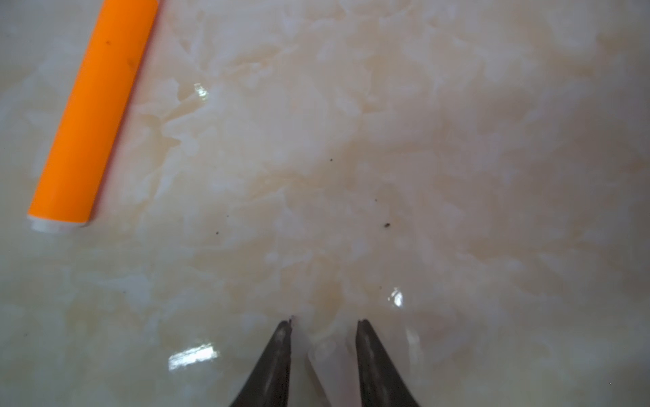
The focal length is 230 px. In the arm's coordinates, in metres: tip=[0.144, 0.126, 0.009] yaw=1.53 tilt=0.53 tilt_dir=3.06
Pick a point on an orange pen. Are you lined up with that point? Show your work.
Orange pen: at (75, 166)
Where the gripper would land: (320, 328)
Gap right in the picture ≈ -0.093 m
Gap up in the picture ≈ 0.063 m
Picture right, in the arm's axes = (cos(yaw), sin(yaw)) = (cos(1.53), sin(1.53)) = (0.041, 0.999)
Picture up, in the arm's axes = (-sin(yaw), cos(yaw)) = (-0.999, 0.041)
Move = gap right × picture right + gap up × picture up = -0.093 × (0.041, 0.999) + 0.063 × (-0.999, 0.041) = (-0.067, -0.090) m
Target = tip + move = (0.144, 0.126) + (-0.067, -0.090) = (0.077, 0.036) m
Distance to move = √((-0.067)² + (-0.090)²) = 0.112 m
Lined up (within 0.02 m)? 0.112 ≥ 0.02, so no
